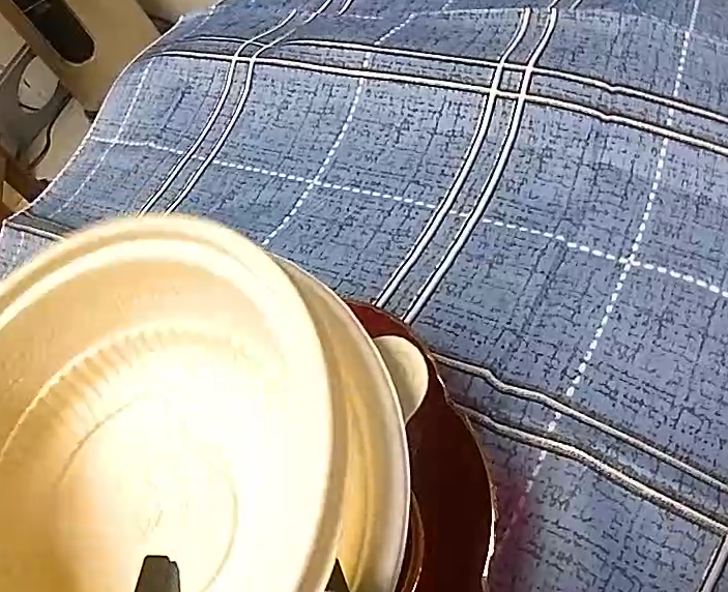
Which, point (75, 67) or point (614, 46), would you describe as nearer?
point (614, 46)

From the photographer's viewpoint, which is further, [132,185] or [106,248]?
[132,185]

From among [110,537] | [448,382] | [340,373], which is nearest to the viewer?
[340,373]

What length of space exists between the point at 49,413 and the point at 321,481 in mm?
107

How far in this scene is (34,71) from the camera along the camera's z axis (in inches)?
76.13

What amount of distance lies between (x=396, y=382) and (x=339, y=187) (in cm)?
17.6

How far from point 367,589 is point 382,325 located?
0.09 meters

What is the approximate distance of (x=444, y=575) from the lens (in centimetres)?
15.5

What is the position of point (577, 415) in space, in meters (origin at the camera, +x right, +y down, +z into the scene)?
(0.073, 0.037, 0.205)

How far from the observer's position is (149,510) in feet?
0.53

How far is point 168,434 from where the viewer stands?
17.1cm

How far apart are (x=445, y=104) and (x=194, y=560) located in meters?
0.24

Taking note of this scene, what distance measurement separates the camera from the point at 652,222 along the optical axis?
246mm

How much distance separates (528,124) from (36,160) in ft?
7.13

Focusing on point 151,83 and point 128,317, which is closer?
point 128,317

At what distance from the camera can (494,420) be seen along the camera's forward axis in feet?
0.70

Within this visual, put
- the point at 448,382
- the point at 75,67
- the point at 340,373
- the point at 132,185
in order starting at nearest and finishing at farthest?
the point at 340,373, the point at 448,382, the point at 132,185, the point at 75,67

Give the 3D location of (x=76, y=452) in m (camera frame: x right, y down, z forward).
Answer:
(-0.087, 0.046, 0.174)

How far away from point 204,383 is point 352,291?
10.2 cm

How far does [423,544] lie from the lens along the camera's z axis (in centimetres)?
16.1

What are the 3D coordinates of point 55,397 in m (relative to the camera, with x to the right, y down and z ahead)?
(-0.094, 0.030, 0.176)

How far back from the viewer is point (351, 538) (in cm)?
11.8

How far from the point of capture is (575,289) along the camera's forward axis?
0.24 m
